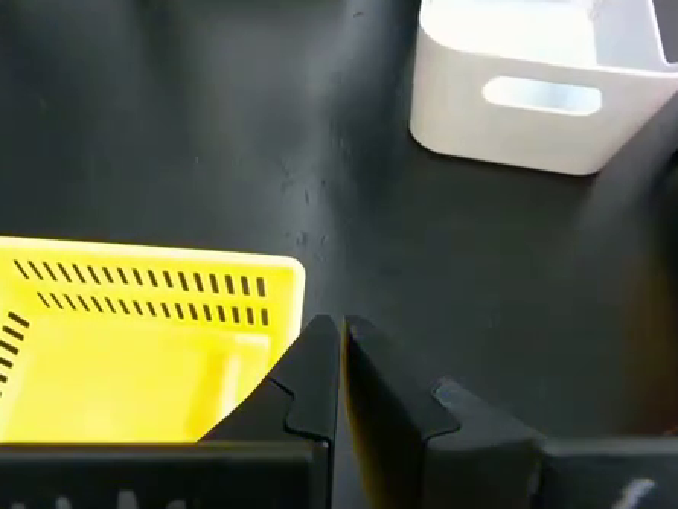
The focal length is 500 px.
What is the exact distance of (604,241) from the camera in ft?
0.937

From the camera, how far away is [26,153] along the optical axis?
0.999 feet

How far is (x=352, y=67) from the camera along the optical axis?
358 millimetres

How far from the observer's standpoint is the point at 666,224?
294 millimetres

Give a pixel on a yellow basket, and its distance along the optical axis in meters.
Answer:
[92,352], 0.235 meters

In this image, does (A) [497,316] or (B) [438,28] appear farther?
(B) [438,28]

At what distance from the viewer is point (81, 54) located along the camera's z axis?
0.358m

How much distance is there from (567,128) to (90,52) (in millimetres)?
329

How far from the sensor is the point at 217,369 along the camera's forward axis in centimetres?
23.4

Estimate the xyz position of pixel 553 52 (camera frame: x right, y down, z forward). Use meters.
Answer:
(0.154, -0.145, 0.370)

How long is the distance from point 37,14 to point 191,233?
26.3 cm

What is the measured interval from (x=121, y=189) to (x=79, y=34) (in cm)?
16.8

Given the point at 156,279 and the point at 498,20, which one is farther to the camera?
the point at 498,20

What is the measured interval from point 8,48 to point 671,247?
0.464 m

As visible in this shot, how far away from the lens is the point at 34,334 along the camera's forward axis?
0.771 ft

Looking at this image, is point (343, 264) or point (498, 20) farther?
point (498, 20)

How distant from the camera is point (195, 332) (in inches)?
9.59

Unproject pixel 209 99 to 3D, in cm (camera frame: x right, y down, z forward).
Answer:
(-8.9, -10.5, 33.6)
